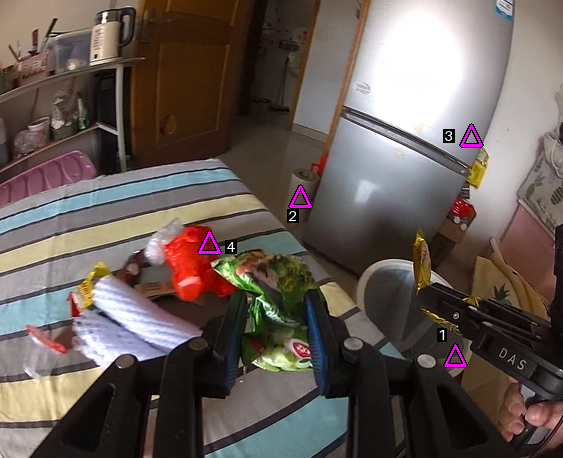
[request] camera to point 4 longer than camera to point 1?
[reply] nope
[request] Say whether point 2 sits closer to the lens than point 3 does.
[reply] nope
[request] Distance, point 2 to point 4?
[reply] 933 millimetres
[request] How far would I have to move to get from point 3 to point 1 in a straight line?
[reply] 628 millimetres
